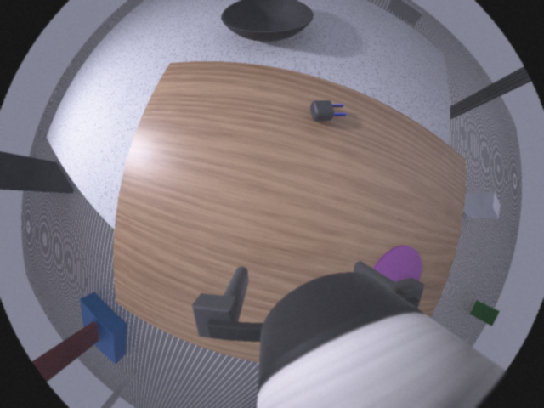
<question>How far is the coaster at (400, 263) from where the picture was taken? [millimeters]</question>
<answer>about 191 mm</answer>
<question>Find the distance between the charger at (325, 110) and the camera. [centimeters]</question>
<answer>about 17 cm</answer>
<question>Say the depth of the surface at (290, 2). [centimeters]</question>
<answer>about 16 cm</answer>
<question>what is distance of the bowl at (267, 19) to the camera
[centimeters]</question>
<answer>about 19 cm</answer>
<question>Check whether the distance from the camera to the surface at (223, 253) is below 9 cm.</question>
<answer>no</answer>
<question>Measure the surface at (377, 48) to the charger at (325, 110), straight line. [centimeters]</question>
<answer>about 23 cm</answer>
